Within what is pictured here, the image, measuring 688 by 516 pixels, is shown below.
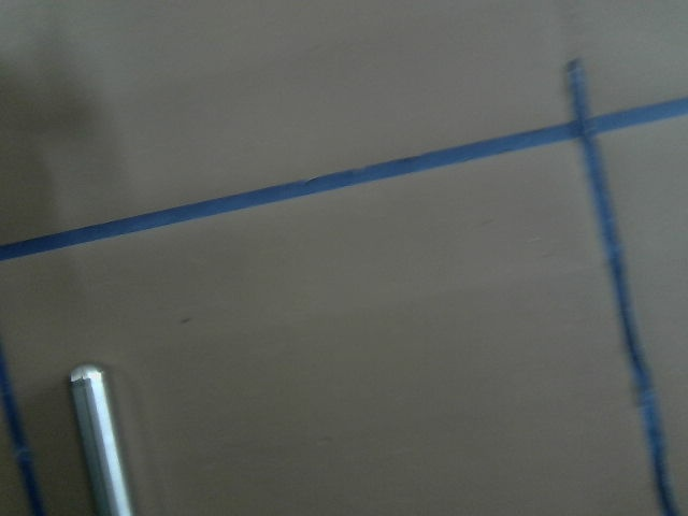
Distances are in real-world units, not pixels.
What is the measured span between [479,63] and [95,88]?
0.238 meters

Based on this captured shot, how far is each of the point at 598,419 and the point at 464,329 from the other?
0.095 m

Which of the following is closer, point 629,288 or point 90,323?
point 629,288

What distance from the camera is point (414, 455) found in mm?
307

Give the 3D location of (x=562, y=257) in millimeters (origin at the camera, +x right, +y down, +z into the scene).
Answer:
(128, -2, 294)

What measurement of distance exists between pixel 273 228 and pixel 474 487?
20.1 cm

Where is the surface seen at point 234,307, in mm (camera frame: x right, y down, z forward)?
(-69, 30, 314)

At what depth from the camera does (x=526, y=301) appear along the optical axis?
297 millimetres

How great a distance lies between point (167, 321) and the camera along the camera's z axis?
319mm

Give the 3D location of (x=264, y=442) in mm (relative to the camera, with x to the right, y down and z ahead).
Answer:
(-50, 115, 317)

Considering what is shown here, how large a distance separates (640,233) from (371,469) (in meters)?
0.213

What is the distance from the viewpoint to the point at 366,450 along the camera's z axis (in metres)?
0.310

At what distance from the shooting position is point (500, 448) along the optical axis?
302 millimetres

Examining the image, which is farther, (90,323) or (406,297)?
(90,323)

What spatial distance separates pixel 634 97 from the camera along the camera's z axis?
28.5cm

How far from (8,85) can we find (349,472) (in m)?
0.329

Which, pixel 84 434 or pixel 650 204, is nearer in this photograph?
pixel 650 204

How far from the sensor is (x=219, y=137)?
12.17 inches

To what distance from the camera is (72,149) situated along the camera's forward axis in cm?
31.8

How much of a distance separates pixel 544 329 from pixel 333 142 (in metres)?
0.168

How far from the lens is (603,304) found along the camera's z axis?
0.961 feet
